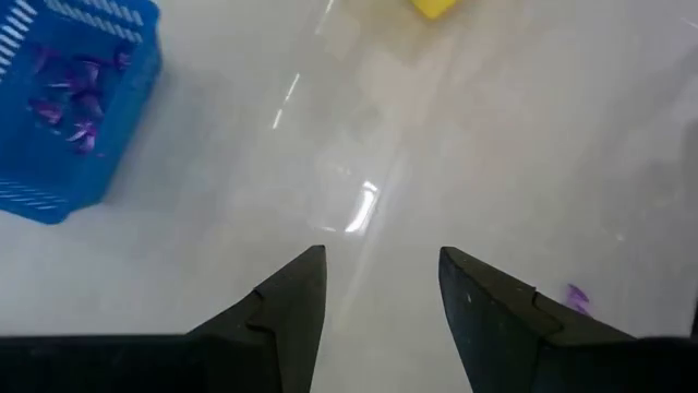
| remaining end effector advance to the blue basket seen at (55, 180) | 0.146 metres |
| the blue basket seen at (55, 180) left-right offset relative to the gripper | 0.227 metres left |
